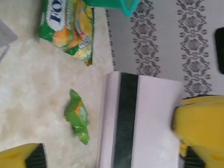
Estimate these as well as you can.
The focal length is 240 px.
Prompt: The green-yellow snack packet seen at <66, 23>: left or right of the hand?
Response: Hmm, left.

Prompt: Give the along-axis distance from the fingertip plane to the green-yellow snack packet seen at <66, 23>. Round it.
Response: 0.31 metres.

